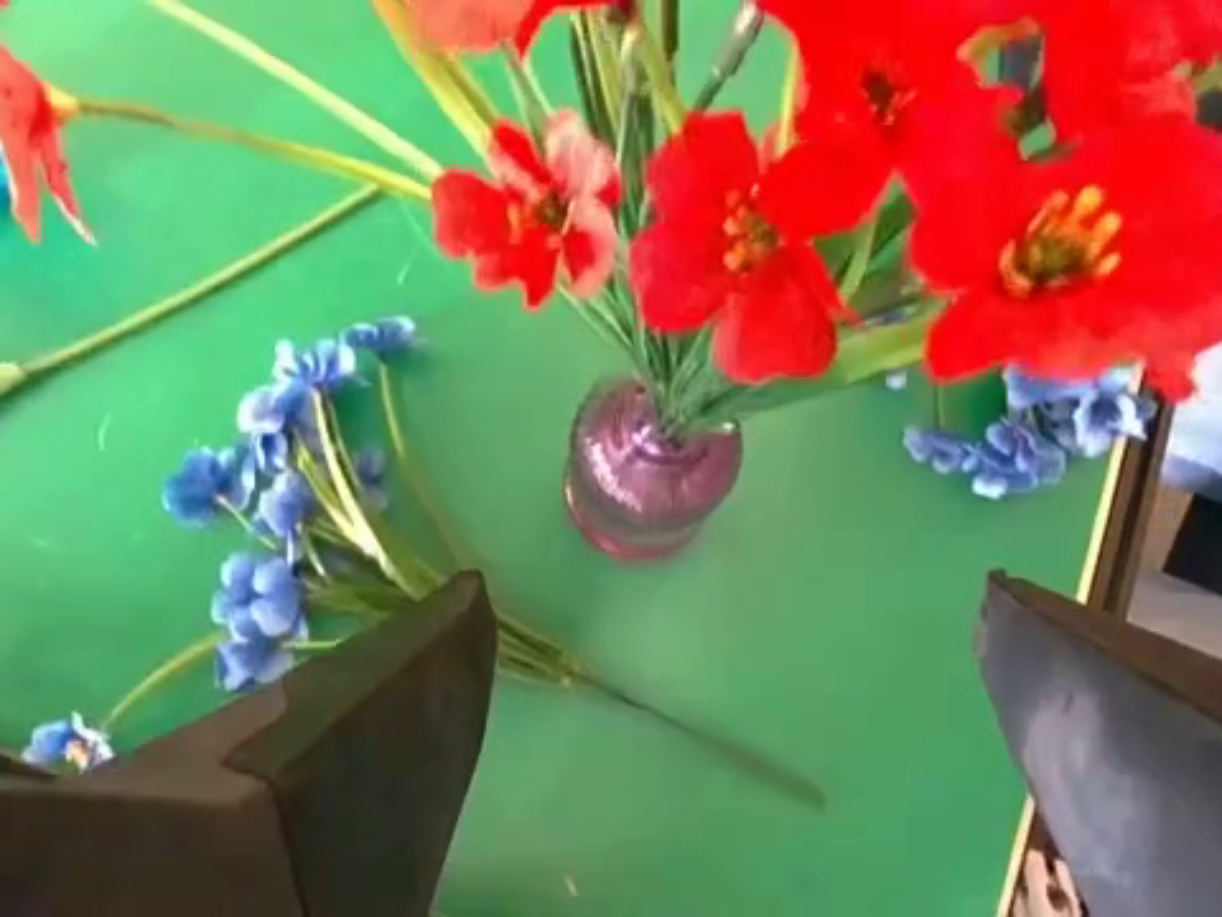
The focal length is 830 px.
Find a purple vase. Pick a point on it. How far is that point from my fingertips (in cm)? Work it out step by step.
Where the fingertips would meet: at (745, 611), depth: about 11.0 cm
Purple vase: at (650, 472), depth: about 26.8 cm
Forward = object depth - fingertip depth = 26.8 - 11.0 = 15.8 cm
Right of the fingertips: about -1.6 cm
Down from the fingertips: about -1.7 cm
Total distance = sqrt(forward^2 + right^2 + down^2) = sqrt(15.8^2 + (-1.6)^2 + (-1.7)^2) = 16.0 cm
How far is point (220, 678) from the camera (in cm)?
32.1
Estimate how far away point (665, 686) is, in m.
0.354
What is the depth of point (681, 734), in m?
0.350
